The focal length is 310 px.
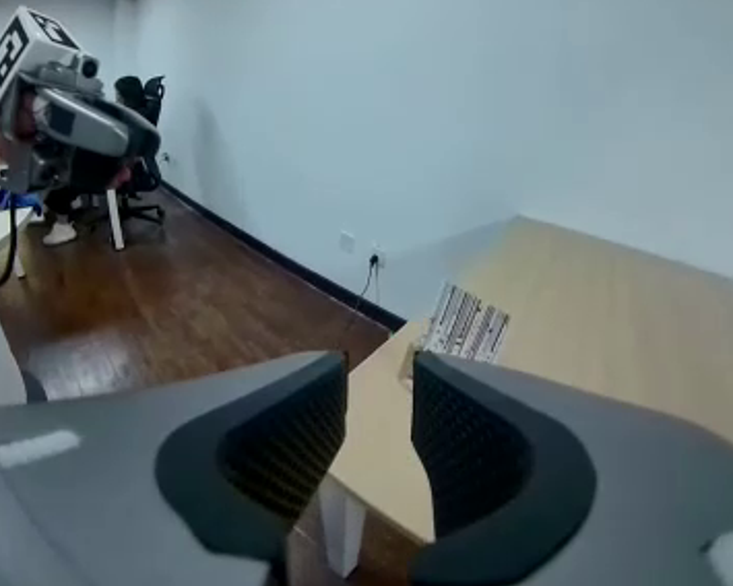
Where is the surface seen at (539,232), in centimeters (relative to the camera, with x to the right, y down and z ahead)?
(51.3, -15.8, 83.8)

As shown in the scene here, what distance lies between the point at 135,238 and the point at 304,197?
56.99 inches

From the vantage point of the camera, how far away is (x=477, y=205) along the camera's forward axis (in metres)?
1.040

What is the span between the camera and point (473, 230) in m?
1.093

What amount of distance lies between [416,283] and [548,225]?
0.622 meters

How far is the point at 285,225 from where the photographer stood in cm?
178.5

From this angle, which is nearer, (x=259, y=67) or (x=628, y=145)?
(x=628, y=145)

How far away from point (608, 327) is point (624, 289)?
7.40 inches

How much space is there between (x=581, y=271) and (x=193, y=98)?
2.758m

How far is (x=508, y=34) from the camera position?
0.691 m

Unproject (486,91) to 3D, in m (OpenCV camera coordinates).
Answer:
(0.402, -0.641, 0.833)

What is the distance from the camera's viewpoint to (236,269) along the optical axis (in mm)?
1877

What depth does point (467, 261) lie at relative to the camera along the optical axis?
1165mm

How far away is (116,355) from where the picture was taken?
118.5 cm

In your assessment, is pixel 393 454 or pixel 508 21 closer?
pixel 393 454

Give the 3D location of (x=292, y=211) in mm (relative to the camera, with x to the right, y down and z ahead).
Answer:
(-426, -448, 1700)

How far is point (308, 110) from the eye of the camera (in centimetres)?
133.0

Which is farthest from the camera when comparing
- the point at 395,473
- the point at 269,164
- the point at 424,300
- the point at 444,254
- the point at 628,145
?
the point at 269,164

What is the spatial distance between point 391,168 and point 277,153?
77.6 centimetres

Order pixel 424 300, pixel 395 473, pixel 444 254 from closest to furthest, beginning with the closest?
pixel 395 473 → pixel 444 254 → pixel 424 300

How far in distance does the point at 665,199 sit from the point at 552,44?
571 millimetres

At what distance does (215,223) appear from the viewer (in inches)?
93.36

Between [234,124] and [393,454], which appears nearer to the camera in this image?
[393,454]
